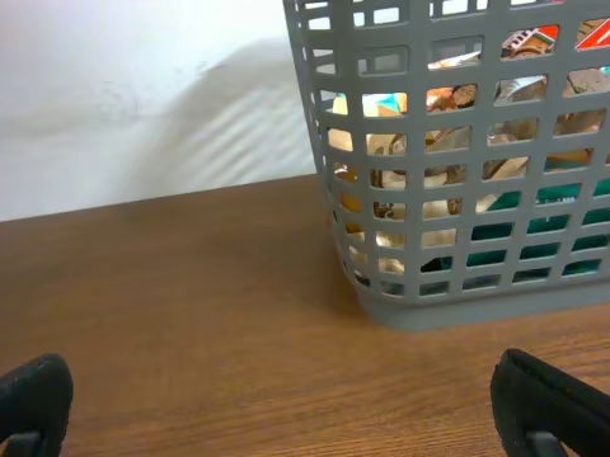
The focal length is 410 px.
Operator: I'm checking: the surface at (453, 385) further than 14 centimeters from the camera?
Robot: Yes.
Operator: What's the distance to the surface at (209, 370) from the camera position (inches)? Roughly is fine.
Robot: I'd estimate 13 inches.
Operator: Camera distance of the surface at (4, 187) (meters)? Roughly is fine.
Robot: Depth: 0.59 meters.
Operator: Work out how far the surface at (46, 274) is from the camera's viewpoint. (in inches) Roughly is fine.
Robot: I'd estimate 18 inches.
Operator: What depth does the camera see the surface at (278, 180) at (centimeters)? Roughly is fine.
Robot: About 63 centimeters from the camera.
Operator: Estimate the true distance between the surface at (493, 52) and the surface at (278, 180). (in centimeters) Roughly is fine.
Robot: 45 centimeters
